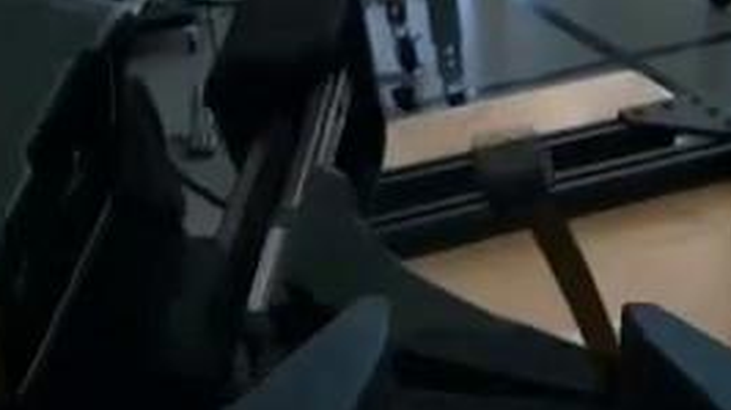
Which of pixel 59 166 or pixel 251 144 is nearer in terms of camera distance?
pixel 59 166

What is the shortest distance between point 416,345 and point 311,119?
0.196 feet

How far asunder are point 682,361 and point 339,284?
0.09 metres

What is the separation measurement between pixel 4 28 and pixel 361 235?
73 millimetres

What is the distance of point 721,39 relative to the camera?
2.69 metres

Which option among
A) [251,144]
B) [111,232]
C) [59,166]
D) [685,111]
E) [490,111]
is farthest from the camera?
[490,111]

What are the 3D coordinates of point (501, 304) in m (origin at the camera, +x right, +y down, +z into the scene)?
(0.067, 0.048, 0.434)

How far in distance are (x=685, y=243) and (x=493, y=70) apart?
2.28 m

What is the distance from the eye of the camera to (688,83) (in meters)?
2.44

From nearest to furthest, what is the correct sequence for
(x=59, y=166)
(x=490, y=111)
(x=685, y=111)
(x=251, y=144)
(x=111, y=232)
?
(x=59, y=166)
(x=111, y=232)
(x=251, y=144)
(x=685, y=111)
(x=490, y=111)

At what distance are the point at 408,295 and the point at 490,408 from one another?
2.5cm

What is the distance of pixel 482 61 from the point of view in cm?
276.3

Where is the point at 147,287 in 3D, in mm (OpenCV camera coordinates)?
(-37, 14, 153)

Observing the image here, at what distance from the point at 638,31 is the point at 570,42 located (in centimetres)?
22.9

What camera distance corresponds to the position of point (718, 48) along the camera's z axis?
262.7 centimetres

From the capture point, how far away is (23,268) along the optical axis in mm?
119

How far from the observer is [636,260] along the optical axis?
449 millimetres

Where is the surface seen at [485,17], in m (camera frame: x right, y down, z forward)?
(0.422, -0.654, 3.100)

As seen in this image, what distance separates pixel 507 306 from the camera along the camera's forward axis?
0.43 meters

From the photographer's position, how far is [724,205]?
1.584 ft

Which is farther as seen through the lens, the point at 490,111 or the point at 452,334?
the point at 490,111

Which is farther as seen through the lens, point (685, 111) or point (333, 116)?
point (685, 111)

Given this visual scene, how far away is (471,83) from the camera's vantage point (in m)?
2.62
